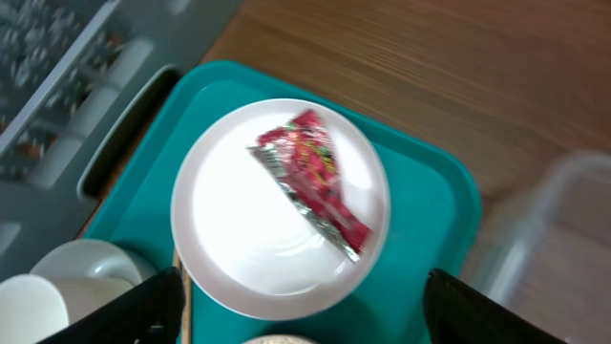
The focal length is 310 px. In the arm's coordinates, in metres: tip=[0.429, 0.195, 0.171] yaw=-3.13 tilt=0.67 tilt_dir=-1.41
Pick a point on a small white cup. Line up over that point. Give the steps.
Small white cup: at (45, 304)
Spot straight below the gripper: (328, 259)
Offset right in the image ≈ -0.181 m
Offset up in the image ≈ -0.027 m
Image right, in the arm's axes = (cos(yaw), sin(yaw)) = (cos(-3.13), sin(-3.13)) = (-1.000, -0.012)
Image up, in the arm's axes = (-sin(yaw), cos(yaw)) = (0.012, -1.000)
Move = offset right * image right + offset up * image up = -0.181 * (-1.000, -0.012) + (-0.027) * (0.012, -1.000) = (0.181, 0.029) m
New position = tip + move = (0.429, 0.195) + (0.181, 0.029) = (0.610, 0.224) m
Distance to move = sqrt(0.181^2 + 0.029^2) = 0.183 m
Lined up already (within 0.02 m)? 0.183 >= 0.02, so no
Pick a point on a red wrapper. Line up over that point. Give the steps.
Red wrapper: at (293, 151)
Spot straight below the gripper: (328, 259)
Offset right in the image ≈ -0.028 m
Offset up in the image ≈ 0.091 m
Image right, in the arm's axes = (cos(yaw), sin(yaw)) = (cos(-3.13), sin(-3.13)) = (-1.000, -0.012)
Image up, in the arm's axes = (-sin(yaw), cos(yaw)) = (0.012, -1.000)
Move = offset right * image right + offset up * image up = -0.028 * (-1.000, -0.012) + 0.091 * (0.012, -1.000) = (0.029, -0.091) m
New position = tip + move = (0.429, 0.195) + (0.029, -0.091) = (0.458, 0.104) m
Distance to move = sqrt(0.029^2 + (-0.091)^2) = 0.096 m
Lined up already (within 0.02 m)? 0.096 >= 0.02, so no
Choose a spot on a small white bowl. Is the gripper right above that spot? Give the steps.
Small white bowl: at (88, 257)
Spot straight below the gripper: (328, 259)
Offset right in the image ≈ -0.195 m
Offset up in the image ≈ 0.000 m
Image right, in the arm's axes = (cos(yaw), sin(yaw)) = (cos(-3.13), sin(-3.13)) = (-1.000, -0.012)
Image up, in the arm's axes = (-sin(yaw), cos(yaw)) = (0.012, -1.000)
Move = offset right * image right + offset up * image up = -0.195 * (-1.000, -0.012) + 0.000 * (0.012, -1.000) = (0.195, 0.002) m
New position = tip + move = (0.429, 0.195) + (0.195, 0.002) = (0.624, 0.197) m
Distance to move = sqrt(0.195^2 + 0.002^2) = 0.195 m
Lined up (within 0.02 m)? 0.195 >= 0.02, so no
